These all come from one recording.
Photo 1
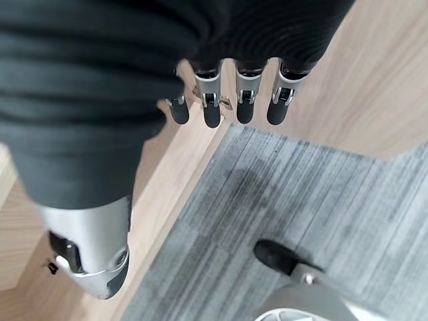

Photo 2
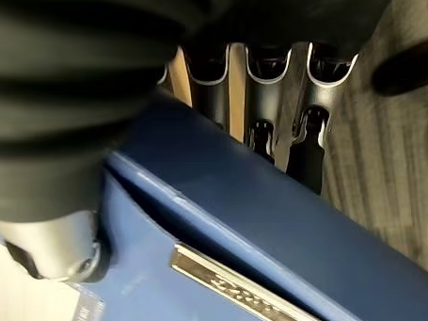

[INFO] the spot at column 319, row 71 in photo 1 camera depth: 32.4 centimetres
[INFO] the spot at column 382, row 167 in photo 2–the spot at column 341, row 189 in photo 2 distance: 9.9 centimetres
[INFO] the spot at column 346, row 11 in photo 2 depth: 8.0 centimetres
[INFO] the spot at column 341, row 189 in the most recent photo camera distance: 72.1 centimetres
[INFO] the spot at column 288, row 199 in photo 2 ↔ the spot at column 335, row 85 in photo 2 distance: 7.0 centimetres
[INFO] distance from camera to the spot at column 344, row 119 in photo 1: 41.6 centimetres
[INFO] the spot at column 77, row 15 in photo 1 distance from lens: 3.6 centimetres
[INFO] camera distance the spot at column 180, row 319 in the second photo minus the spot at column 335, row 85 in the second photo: -4.9 centimetres
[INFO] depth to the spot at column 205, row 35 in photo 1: 6.1 centimetres
